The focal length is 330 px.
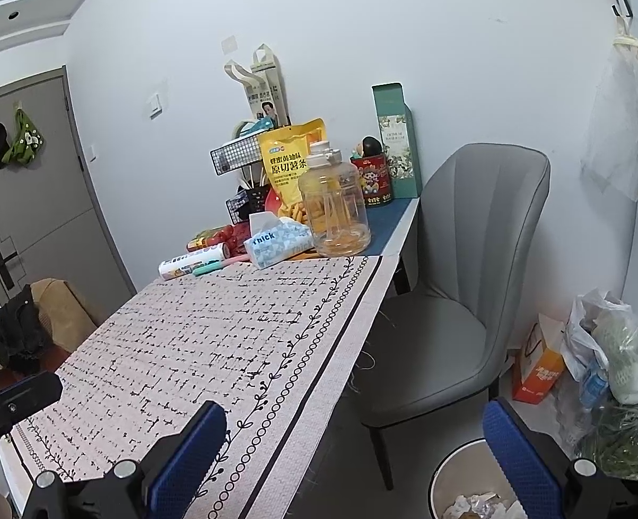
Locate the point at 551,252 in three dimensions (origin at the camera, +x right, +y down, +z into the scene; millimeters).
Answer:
(759, -49, 877)

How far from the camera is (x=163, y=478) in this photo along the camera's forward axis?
0.06 meters

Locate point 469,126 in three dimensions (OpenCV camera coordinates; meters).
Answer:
(0.430, -0.413, 0.840)

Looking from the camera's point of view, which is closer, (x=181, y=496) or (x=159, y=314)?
(x=181, y=496)

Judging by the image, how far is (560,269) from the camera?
881mm

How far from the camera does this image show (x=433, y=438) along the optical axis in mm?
940

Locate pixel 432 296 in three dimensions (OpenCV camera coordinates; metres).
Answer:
(0.352, 0.112, 0.966)

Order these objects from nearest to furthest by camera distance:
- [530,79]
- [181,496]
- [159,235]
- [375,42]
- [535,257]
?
[181,496]
[530,79]
[375,42]
[535,257]
[159,235]

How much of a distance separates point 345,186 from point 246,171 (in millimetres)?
558

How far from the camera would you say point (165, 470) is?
66mm

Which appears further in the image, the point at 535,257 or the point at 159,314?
the point at 535,257

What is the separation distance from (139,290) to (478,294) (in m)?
2.03

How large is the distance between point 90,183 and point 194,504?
2.14 m

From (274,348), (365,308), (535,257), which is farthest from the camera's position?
(535,257)

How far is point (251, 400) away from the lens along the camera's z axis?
35.1 cm

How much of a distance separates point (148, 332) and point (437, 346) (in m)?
0.68

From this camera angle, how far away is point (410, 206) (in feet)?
2.89

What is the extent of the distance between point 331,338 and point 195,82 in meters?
1.23

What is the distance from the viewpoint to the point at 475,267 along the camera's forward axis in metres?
0.81

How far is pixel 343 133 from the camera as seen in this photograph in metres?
1.02

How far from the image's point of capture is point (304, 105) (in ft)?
3.36

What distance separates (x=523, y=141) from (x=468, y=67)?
272 millimetres

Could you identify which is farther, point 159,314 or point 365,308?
point 159,314
